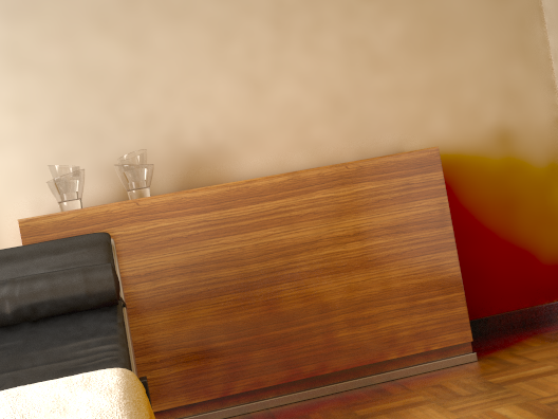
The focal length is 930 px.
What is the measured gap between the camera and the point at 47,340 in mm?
2789

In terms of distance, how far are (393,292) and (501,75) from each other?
125 cm

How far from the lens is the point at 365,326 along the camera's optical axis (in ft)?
12.2

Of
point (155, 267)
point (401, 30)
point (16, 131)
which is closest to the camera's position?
point (155, 267)

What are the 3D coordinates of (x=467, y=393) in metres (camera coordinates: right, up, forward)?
(0.67, -0.65, 3.31)

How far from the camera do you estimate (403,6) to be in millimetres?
4238

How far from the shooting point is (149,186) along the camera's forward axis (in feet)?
12.3

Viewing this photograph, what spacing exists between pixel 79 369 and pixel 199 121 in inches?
65.4

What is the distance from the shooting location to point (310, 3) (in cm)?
417

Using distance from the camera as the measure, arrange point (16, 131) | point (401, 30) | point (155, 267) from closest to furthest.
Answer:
point (155, 267) < point (16, 131) < point (401, 30)

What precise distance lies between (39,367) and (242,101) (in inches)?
70.1

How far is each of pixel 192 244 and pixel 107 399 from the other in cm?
183

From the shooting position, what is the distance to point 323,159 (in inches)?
164

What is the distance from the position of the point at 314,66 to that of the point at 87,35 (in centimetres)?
99

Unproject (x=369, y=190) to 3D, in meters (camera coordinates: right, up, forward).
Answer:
(0.36, 0.07, 3.74)

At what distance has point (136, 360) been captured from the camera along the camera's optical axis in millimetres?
3585

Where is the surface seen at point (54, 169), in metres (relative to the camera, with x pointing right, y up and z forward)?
(-0.87, 0.15, 3.66)

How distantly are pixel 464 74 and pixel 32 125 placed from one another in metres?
1.94

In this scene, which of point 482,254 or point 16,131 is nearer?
point 16,131

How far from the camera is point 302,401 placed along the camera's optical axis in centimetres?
368

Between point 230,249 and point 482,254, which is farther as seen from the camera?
point 482,254

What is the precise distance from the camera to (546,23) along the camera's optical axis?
4.34m

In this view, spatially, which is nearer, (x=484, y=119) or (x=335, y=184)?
(x=335, y=184)
